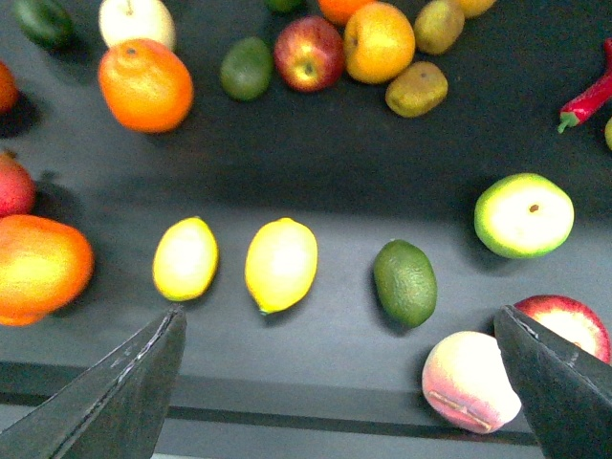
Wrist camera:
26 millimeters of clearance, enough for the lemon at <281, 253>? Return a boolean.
false
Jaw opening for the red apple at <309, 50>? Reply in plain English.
The red apple at <309, 50> has a width of 77 millimeters.
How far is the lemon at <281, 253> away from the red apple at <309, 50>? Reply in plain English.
The lemon at <281, 253> and the red apple at <309, 50> sit about 229 millimeters from each other.
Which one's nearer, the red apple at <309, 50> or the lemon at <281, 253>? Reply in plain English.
In this photo, of the red apple at <309, 50> and the lemon at <281, 253>, the one closer to the camera is the lemon.
